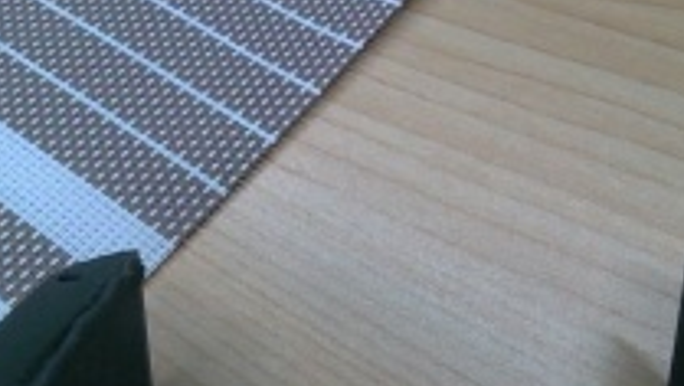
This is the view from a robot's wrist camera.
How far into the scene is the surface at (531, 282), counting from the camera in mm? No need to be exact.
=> 115 mm
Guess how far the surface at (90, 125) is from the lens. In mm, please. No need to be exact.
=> 131 mm
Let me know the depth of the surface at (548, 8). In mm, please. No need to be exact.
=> 149 mm
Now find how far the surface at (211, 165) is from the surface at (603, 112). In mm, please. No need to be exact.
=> 73 mm
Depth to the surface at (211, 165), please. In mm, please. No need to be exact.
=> 126 mm
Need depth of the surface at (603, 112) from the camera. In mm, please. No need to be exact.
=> 134 mm
